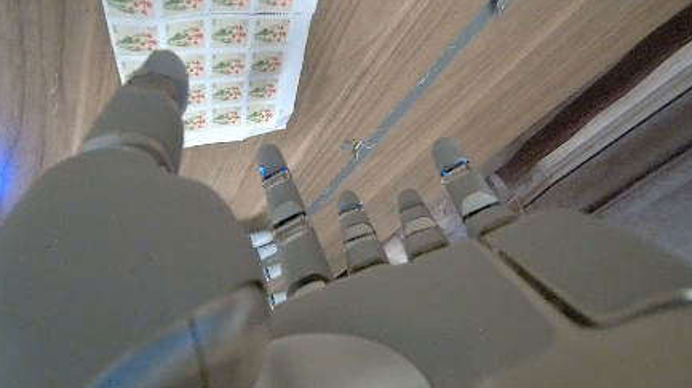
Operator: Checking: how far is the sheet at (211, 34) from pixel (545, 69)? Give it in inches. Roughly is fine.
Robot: 13
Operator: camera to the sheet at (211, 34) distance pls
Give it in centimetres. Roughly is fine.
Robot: 18
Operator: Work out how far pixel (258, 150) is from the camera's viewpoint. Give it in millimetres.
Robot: 293
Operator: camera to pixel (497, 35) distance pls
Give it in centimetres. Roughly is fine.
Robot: 30
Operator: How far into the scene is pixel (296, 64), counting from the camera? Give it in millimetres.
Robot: 229
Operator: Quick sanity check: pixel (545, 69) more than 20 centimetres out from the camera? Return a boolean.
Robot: True
